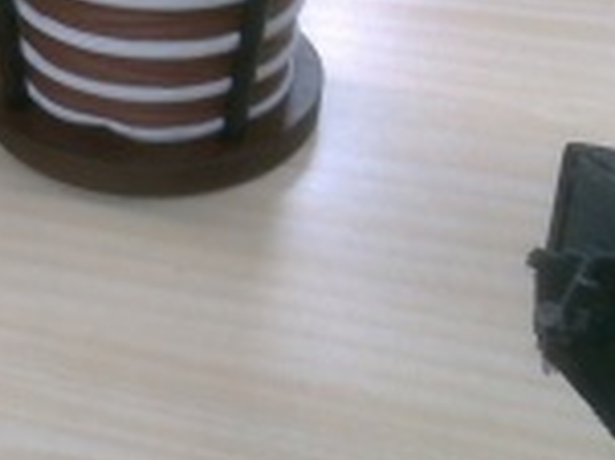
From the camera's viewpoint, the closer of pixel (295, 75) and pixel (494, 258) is pixel (494, 258).
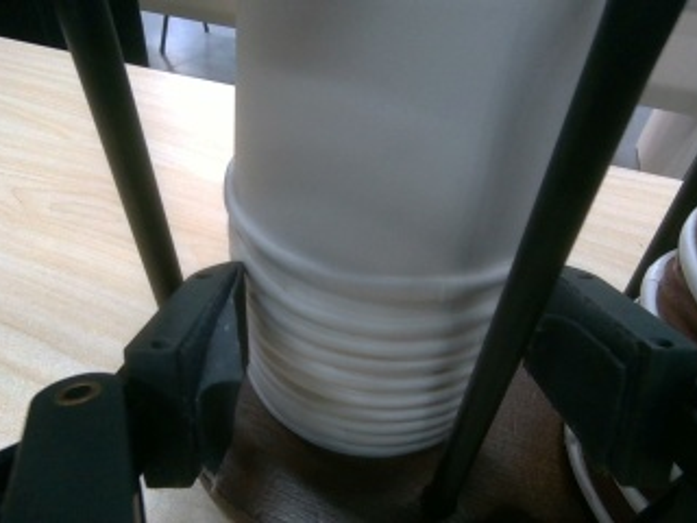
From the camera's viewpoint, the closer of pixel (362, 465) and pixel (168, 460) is pixel (168, 460).
